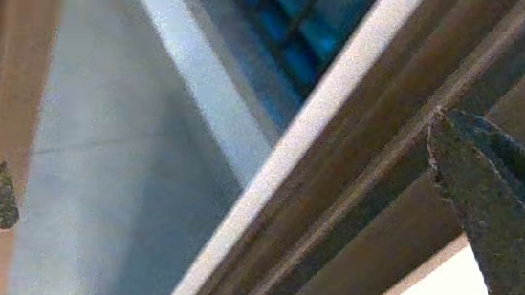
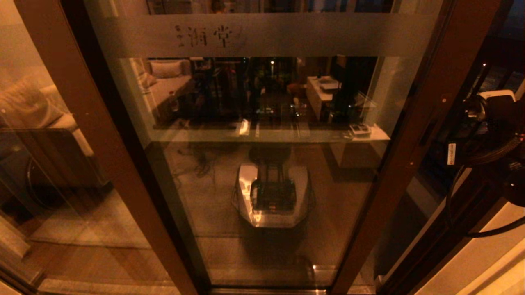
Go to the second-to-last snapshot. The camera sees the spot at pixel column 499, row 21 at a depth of 322 mm.
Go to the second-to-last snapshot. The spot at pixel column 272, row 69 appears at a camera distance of 1345 mm.
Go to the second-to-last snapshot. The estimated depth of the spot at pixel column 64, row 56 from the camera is 1505 mm.
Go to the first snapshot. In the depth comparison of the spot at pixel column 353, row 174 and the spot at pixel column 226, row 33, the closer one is the spot at pixel column 353, row 174.
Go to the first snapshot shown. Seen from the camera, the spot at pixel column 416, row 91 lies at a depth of 362 mm.
